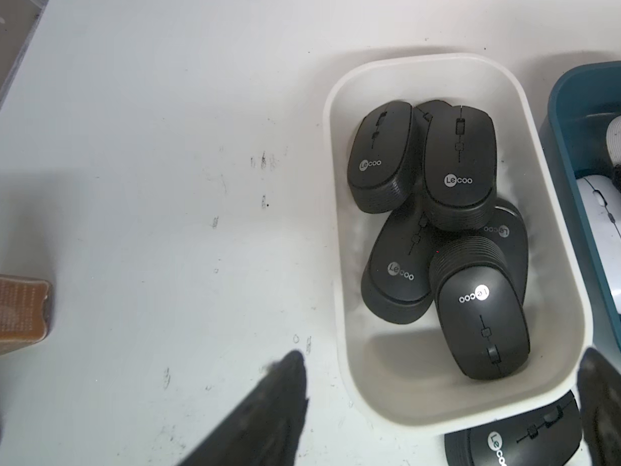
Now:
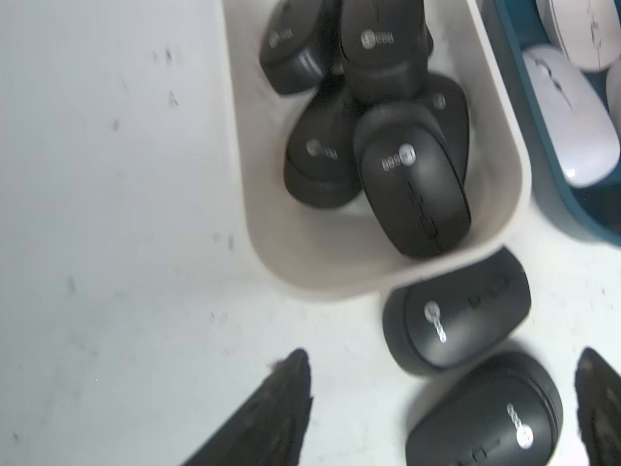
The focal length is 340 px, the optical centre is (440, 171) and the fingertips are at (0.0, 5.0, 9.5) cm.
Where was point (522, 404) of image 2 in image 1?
out of view
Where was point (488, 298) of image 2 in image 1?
[544, 428]
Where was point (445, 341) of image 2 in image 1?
out of view
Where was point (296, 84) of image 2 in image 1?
[380, 207]
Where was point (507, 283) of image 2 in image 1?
[560, 413]
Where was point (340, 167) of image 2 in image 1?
[415, 288]
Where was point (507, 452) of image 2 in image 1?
out of view
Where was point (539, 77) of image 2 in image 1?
[594, 207]
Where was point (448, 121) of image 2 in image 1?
[510, 248]
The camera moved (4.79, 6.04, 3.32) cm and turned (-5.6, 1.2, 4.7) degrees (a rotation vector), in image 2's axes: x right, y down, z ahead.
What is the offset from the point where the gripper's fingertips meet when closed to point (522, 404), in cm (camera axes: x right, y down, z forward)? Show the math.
In image 1: out of view, so can't triangulate
Depth ≈ 19.4 cm
Right of the camera ≈ 4.7 cm
Down from the camera ≈ 12.5 cm
From the fingertips = (right, down, depth) − fingertips = (4.7, 12.5, 19.4) − (0.0, 5.0, 9.5) = (4.7, 7.5, 9.9) cm
Between the fingers? no
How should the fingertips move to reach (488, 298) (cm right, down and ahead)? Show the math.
In image 1: (544, 428)
Lens distortion: small, but non-square pixels can throw off triangulation
Depth ≈ 21.2 cm
Right of the camera ≈ 3.0 cm
Down from the camera ≈ 7.4 cm
From the fingertips = (right, down, depth) − fingertips = (3.0, 7.4, 21.2) − (0.0, 5.0, 9.5) = (3.0, 2.4, 11.7) cm
Between the fingers? no
